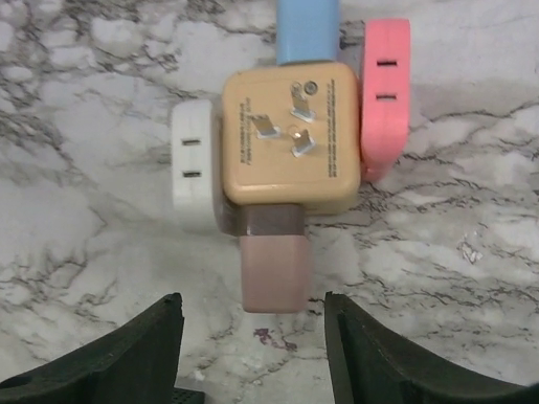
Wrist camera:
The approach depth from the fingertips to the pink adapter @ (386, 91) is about 5.9cm.
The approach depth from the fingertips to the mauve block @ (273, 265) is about 2.1cm.
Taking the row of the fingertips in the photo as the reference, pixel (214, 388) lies below it.
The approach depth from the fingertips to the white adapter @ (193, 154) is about 5.2cm.
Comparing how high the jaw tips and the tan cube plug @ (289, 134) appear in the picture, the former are lower.
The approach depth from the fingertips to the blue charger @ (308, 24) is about 9.7cm.
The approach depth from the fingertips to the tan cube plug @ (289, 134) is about 6.2cm.
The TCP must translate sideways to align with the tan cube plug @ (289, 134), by 1.3cm right.
